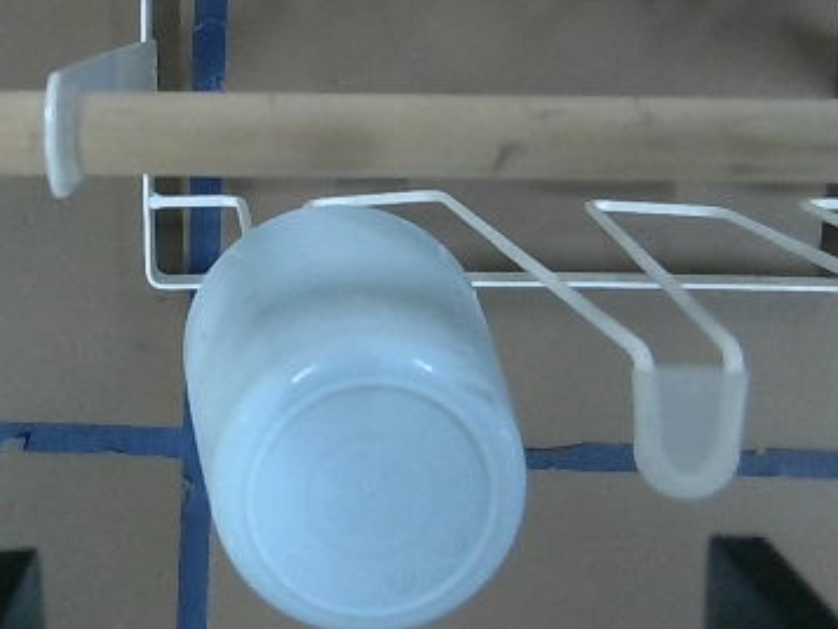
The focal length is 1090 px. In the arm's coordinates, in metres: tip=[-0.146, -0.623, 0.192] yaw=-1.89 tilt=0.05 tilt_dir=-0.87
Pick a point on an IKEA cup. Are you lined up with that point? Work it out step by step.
IKEA cup: pixel (350, 470)
Going straight down, the gripper lands at: (350, 490)
Offset right in the image ≈ 0.000 m
Offset up in the image ≈ 0.003 m
Image right, in the arm's axes = (cos(yaw), sin(yaw)) = (cos(-1.89), sin(-1.89)) = (-0.314, -0.949)
Image up, in the arm's axes = (-sin(yaw), cos(yaw)) = (0.949, -0.314)
Move = offset right × image right + offset up × image up = 0.000 × (-0.314, -0.949) + 0.003 × (0.949, -0.314) = (0.003, -0.001) m
Target = tip + move = (-0.146, -0.623) + (0.003, -0.001) = (-0.143, -0.624) m
Length of the move = √(0.003² + (-0.001)²) = 0.003 m
Lined up (within 0.02 m)? 0.003 < 0.02, so yes
